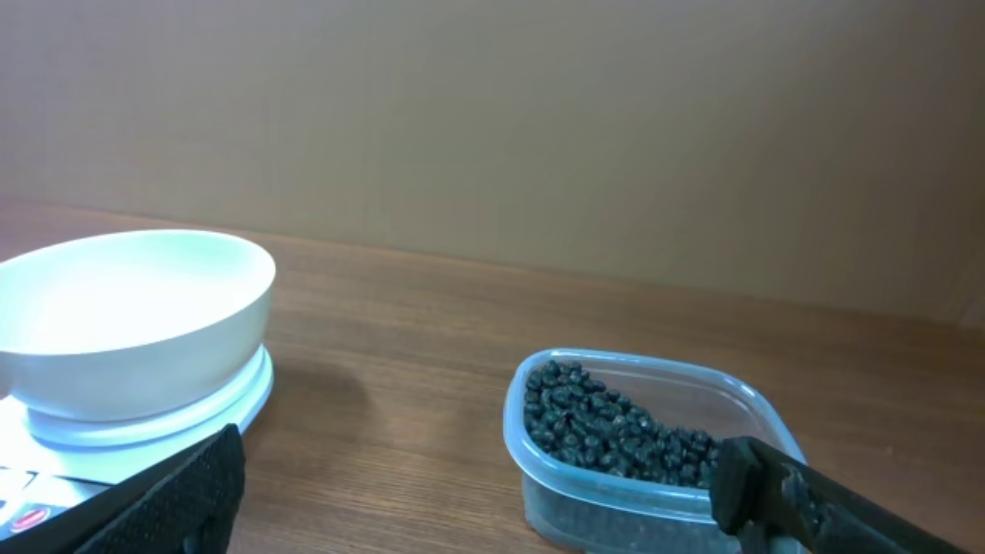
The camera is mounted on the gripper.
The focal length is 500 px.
On a centred gripper, which side is a bumper pad against the white scale at (100, 453) least needed, right or left?
right
If the camera pans steadily, which direction, left or right, keeps the white bowl at (134, 308) in view the longest?
left
